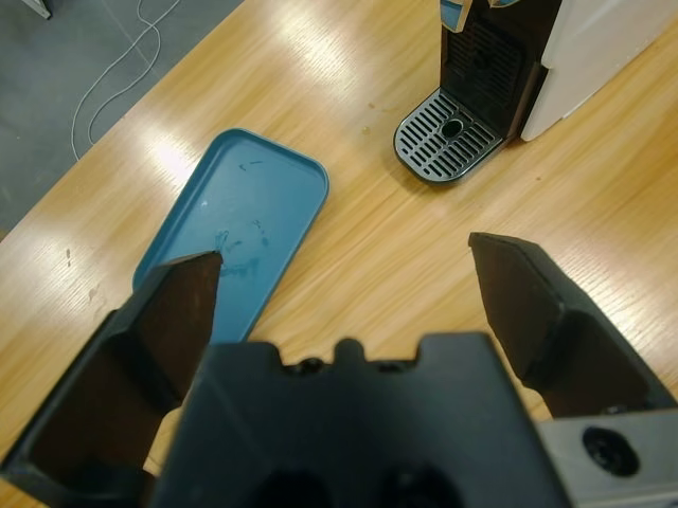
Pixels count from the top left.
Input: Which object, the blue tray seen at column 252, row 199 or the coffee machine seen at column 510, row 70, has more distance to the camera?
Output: The blue tray.
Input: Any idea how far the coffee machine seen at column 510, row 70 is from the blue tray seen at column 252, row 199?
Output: 274 mm.
